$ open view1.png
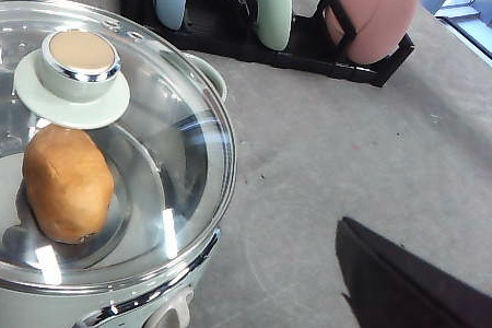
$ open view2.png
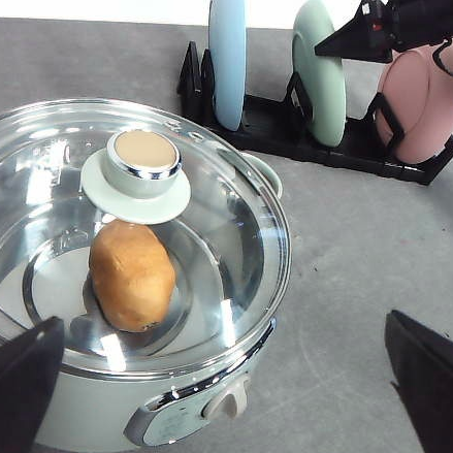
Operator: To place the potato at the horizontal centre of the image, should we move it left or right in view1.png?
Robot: right
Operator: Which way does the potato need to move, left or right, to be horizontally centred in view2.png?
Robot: right
